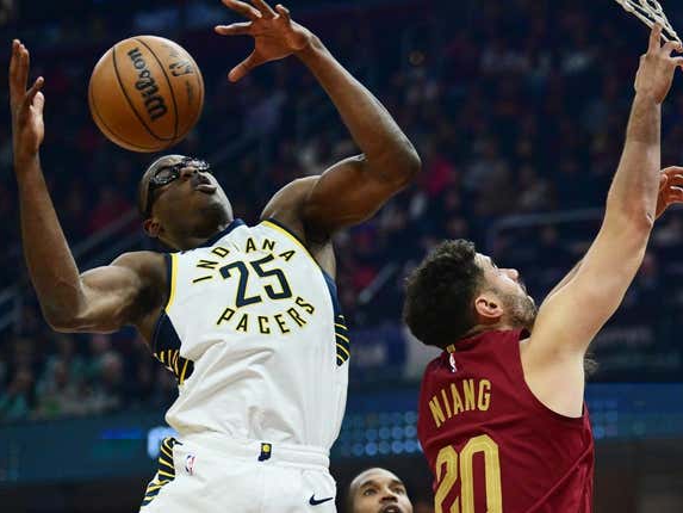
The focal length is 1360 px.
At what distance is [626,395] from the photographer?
961cm

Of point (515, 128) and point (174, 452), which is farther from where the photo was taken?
point (515, 128)

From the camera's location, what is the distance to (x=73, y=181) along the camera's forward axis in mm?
16021

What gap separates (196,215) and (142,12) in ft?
46.9

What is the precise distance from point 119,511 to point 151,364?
1.65 metres

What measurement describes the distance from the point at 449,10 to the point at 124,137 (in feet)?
40.5

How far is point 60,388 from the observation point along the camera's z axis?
12208 millimetres

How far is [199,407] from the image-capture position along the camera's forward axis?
3.93 meters

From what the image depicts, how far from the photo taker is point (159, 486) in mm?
3956

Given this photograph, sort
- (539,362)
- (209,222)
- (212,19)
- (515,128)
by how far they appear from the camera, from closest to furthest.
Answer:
(539,362)
(209,222)
(515,128)
(212,19)

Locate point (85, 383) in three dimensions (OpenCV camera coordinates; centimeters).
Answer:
(-233, 115, 1236)

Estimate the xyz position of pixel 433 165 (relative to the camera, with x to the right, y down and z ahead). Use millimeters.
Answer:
(933, -927, 13834)

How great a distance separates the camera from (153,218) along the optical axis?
4.41 m

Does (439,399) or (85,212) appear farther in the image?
(85,212)

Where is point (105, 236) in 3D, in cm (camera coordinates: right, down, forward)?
(-252, -21, 1454)

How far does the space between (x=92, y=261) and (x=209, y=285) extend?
10.8 meters

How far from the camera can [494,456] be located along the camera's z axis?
11.6 ft

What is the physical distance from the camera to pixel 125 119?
4.45 metres

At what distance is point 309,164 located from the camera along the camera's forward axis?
15.1m

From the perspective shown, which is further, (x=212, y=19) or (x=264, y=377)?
(x=212, y=19)

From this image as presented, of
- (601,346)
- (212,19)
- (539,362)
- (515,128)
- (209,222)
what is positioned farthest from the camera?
(212,19)

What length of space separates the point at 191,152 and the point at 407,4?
3.25 meters

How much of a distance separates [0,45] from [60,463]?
8.93 meters
